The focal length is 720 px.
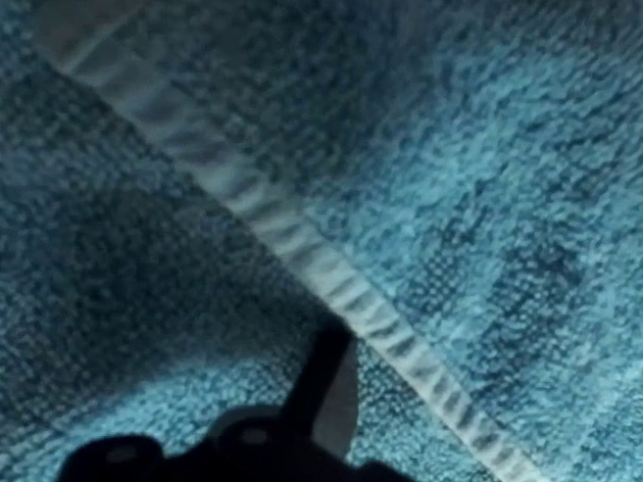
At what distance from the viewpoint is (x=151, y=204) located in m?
0.13

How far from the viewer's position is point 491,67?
134mm

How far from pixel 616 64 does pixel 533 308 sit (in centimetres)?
5.6

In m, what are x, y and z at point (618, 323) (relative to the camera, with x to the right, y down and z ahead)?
(0.075, 0.021, 0.174)

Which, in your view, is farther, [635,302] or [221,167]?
[635,302]

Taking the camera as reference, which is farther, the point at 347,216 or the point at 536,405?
the point at 536,405

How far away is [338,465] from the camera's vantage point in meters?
0.10

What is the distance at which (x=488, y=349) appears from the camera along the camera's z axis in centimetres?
16.0

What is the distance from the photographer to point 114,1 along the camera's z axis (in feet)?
0.36

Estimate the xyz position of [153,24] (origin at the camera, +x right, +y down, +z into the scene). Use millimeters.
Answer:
(-24, -32, 111)

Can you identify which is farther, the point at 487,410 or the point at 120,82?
the point at 487,410

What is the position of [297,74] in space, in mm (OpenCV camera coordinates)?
(-4, -27, 120)

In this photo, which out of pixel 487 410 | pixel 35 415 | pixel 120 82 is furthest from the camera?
pixel 487 410

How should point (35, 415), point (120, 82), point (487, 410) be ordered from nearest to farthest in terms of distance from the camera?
point (120, 82), point (35, 415), point (487, 410)

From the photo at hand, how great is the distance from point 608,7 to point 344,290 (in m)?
0.08

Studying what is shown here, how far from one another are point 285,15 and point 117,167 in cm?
3.8

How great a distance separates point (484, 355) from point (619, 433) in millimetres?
63

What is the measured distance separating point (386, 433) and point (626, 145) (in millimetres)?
85

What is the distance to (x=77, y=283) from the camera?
5.14 inches

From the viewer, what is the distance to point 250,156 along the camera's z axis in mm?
122

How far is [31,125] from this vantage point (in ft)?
0.39

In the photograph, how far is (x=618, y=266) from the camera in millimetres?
166

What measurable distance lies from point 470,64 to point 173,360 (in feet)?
0.26
